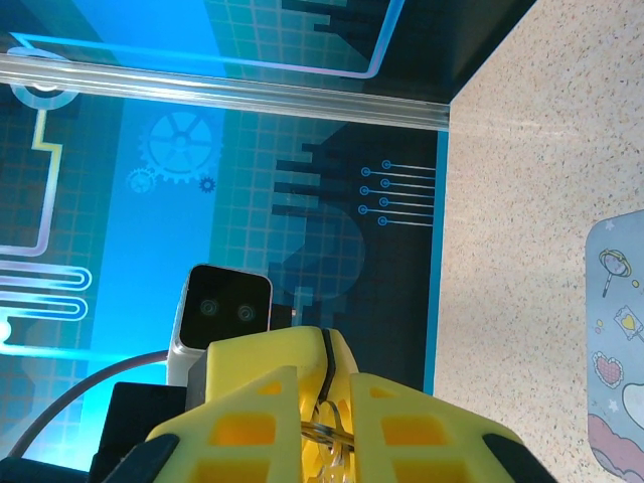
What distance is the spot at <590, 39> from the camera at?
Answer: 13.6 inches
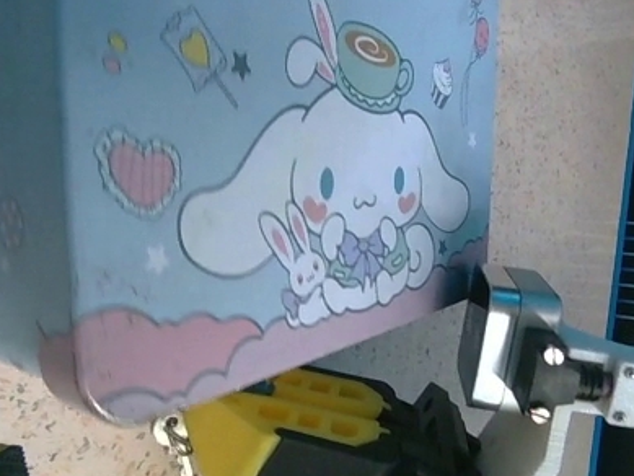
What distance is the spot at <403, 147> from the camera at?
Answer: 7.5 inches
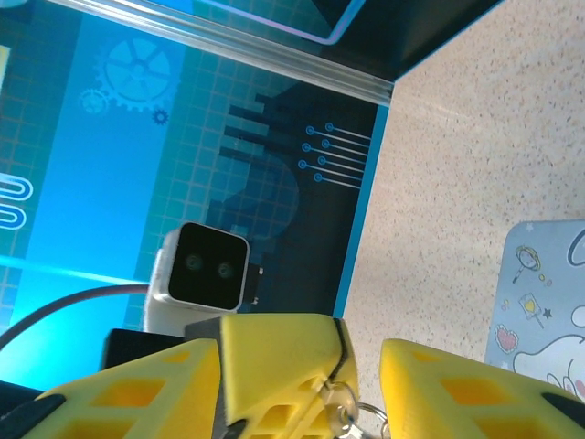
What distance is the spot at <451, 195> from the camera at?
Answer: 17.7 inches
